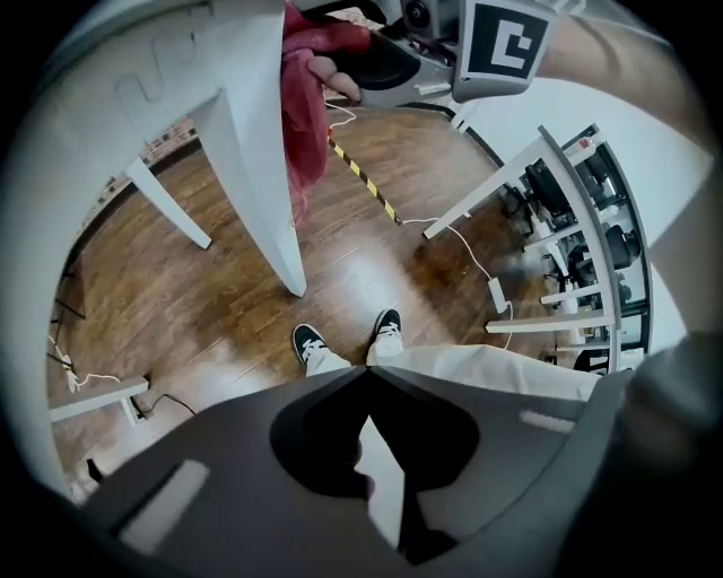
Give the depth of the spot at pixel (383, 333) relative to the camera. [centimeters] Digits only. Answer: 69.3
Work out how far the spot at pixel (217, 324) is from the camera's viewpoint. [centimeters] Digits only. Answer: 56.6
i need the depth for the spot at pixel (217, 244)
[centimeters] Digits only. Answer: 63.1
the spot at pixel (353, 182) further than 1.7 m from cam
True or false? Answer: false
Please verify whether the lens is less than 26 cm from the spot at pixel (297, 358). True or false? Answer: false
